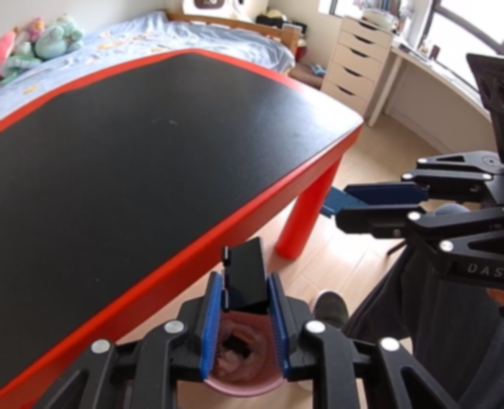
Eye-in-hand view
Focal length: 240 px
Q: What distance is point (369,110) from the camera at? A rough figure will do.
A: 57 inches
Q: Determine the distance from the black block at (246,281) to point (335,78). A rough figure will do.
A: 65 inches
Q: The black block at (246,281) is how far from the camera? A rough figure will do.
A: 5 inches
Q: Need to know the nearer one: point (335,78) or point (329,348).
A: Point (329,348)
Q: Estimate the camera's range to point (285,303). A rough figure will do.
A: 4 inches
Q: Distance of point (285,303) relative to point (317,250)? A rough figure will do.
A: 28 inches
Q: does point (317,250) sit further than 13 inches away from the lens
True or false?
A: True
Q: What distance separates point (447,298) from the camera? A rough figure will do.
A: 8 inches
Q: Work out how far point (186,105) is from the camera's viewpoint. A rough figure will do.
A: 13 inches
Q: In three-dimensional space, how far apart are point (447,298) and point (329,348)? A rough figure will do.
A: 10 inches
